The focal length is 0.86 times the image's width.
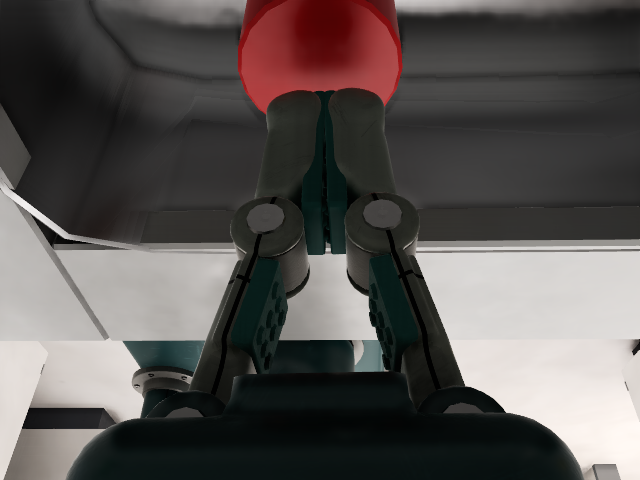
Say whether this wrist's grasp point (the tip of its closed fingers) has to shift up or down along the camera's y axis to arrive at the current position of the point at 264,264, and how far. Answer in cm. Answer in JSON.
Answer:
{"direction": "down", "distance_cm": 2.3}

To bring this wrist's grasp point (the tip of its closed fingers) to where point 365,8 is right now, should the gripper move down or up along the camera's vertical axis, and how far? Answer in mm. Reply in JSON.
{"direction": "up", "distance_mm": 31}

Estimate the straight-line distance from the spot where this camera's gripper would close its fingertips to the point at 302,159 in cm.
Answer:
1.5

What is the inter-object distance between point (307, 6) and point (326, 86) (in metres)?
0.021

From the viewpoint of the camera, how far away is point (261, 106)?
0.143 metres

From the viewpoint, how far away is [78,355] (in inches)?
95.02

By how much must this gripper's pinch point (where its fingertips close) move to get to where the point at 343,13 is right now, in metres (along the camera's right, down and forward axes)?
(0.004, -0.031, 0.004)

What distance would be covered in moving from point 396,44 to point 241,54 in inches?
1.43

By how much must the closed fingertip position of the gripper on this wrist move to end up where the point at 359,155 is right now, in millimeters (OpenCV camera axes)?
(6, 3, -14)

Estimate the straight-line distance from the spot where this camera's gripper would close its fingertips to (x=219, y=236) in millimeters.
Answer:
268

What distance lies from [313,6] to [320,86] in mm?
21

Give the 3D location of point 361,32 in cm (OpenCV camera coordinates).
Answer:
(0.9, -4.7, 12.6)

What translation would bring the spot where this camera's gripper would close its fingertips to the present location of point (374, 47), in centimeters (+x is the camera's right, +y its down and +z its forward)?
(1.1, -2.5, 1.1)

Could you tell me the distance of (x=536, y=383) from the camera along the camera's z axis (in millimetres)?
2576

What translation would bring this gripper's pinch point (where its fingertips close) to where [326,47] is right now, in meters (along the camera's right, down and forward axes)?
(0.000, -0.025, 0.011)

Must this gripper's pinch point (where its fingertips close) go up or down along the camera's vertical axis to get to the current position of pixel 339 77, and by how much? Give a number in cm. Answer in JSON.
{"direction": "up", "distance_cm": 2.0}

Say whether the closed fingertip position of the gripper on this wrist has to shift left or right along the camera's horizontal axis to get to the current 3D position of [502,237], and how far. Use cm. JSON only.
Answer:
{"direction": "right", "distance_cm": 12.0}

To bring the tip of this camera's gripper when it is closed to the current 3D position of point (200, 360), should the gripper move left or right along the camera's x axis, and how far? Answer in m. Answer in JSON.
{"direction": "left", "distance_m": 0.019}

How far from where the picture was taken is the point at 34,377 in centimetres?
205.2

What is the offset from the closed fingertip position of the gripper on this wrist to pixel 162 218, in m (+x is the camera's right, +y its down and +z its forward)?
(-0.112, 0.004, 0.270)
